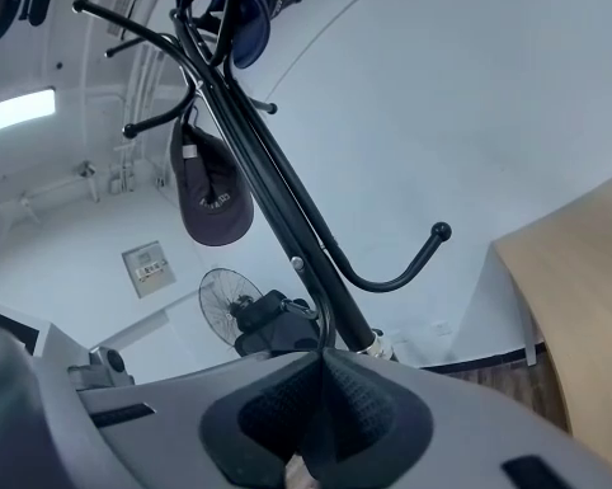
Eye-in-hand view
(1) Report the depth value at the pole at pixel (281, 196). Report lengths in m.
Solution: 0.182 metres
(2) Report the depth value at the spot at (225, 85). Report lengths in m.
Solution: 0.194 metres
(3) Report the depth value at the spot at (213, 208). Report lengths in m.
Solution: 0.393 metres
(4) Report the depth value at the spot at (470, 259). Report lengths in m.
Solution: 0.738 metres
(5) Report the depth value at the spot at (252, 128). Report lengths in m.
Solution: 0.192 metres
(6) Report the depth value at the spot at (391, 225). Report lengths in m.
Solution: 0.942 metres
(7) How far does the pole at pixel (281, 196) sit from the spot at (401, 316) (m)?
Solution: 1.178 metres
